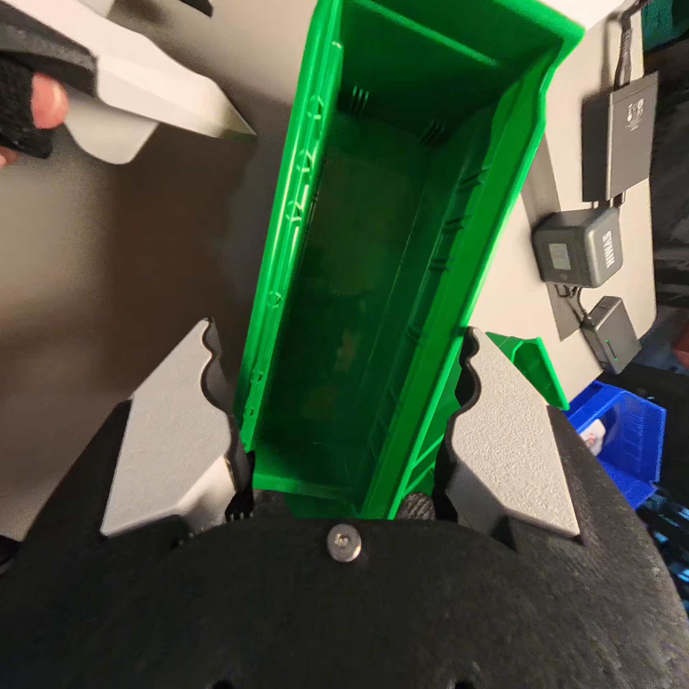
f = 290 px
Input: Checking: how far is the point at <350, 229> from my camera right now? Use mm.
Output: about 211 mm
Input: What's the z-distance of the point at <569, 101> from the camera? Use mm.
Output: about 294 mm
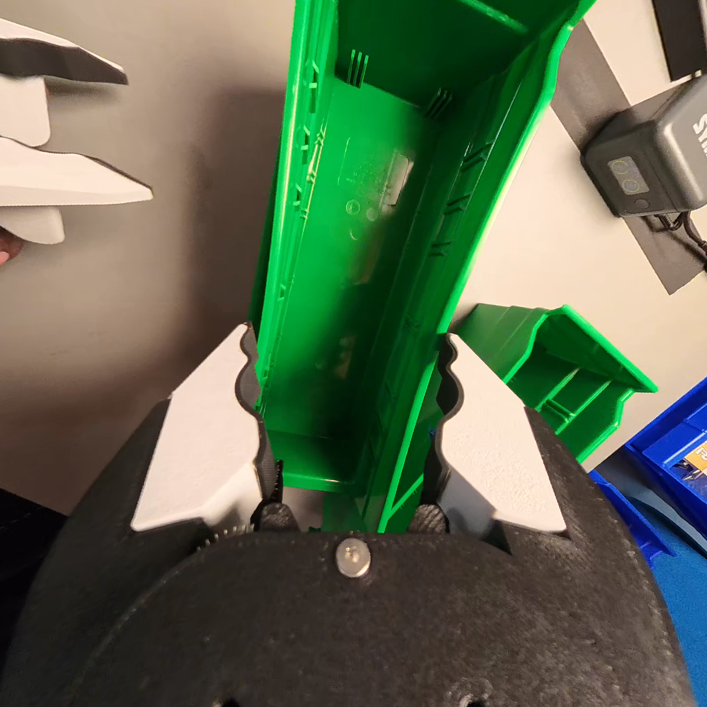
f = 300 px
Input: Checking: how far is the point at <270, 639> from my camera right now? Use mm.
Output: about 42 mm
Input: What's the z-distance of the point at <614, 370> from the camera? Use mm.
Output: about 216 mm
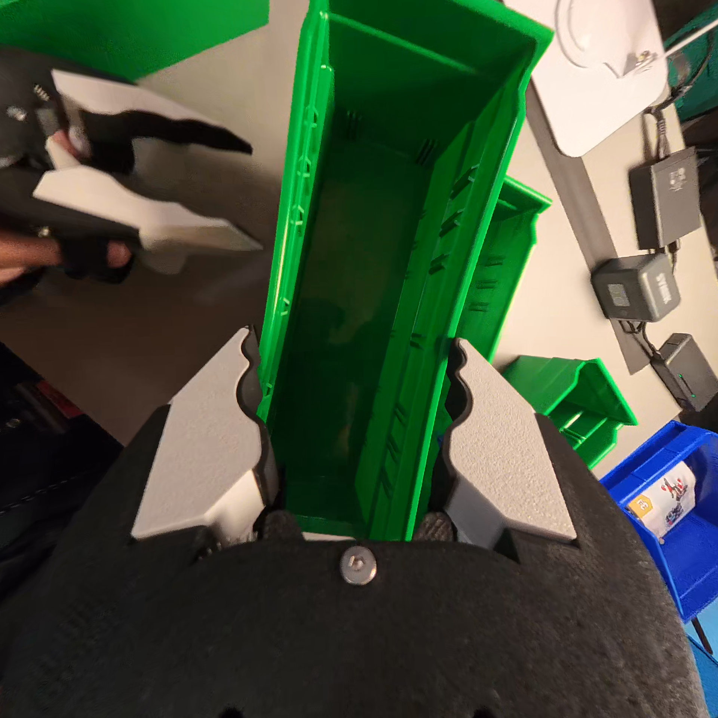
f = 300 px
Input: Checking: how far is the point at <178, 98> from my camera right now? Use mm.
Output: about 265 mm
Input: What's the z-distance of the point at <285, 45> from the camera? Use mm.
Output: about 274 mm
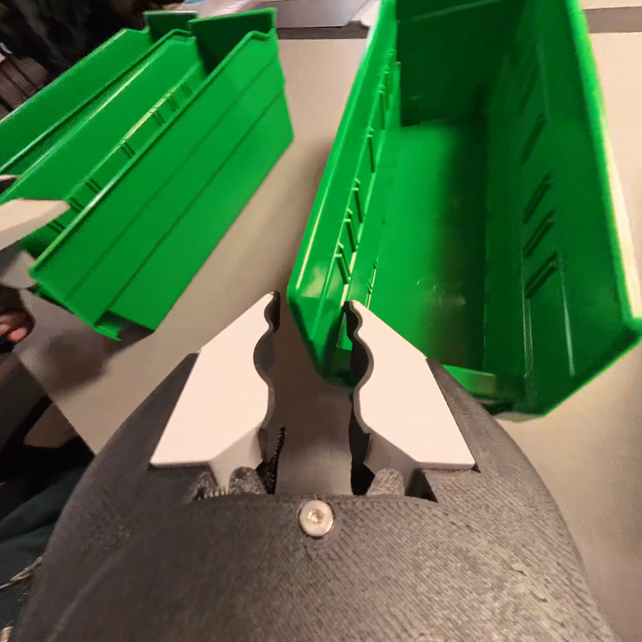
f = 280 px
Input: Checking: how far is the point at <425, 184> from my camera right now? Use mm.
Output: about 248 mm
Input: What's the z-distance of the point at <449, 122> from the camera? Use mm.
Output: about 274 mm
